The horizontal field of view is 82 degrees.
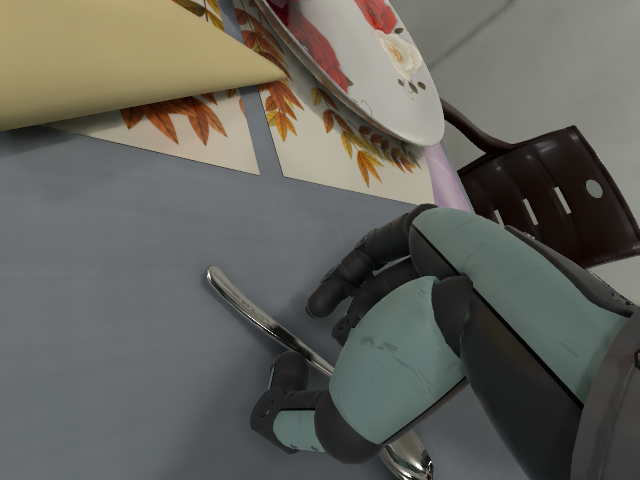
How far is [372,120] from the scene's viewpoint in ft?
0.881

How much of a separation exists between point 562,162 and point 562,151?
0.034 metres

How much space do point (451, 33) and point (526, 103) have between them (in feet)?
2.259

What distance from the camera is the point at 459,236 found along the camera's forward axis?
0.089 m

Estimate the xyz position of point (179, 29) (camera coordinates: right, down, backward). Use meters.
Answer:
(-0.060, -0.089, -0.156)

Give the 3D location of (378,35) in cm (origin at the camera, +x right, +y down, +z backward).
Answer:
(6.7, -23.6, -42.4)

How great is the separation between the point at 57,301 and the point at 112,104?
6.8 centimetres

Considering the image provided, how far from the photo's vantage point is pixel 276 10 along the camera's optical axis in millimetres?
267

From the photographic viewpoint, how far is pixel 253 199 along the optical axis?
178 mm

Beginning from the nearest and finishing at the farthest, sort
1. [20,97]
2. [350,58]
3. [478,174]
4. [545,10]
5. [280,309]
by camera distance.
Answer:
1. [20,97]
2. [280,309]
3. [350,58]
4. [478,174]
5. [545,10]

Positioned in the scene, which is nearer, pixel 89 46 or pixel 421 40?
pixel 89 46

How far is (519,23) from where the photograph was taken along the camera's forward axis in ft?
7.436

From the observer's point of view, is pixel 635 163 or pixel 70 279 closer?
pixel 70 279

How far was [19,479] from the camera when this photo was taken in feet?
0.281

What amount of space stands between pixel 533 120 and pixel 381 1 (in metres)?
2.144

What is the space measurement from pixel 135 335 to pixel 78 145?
7.0 centimetres

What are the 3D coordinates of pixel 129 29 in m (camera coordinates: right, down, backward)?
(-0.068, -0.075, -0.131)

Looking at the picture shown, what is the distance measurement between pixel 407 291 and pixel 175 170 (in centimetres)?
11.5

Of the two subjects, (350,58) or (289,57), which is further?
(350,58)

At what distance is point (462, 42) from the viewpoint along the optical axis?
2.508 metres

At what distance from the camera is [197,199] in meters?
0.155

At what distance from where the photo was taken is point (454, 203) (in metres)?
0.380

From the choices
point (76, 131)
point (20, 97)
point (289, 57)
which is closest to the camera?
point (20, 97)
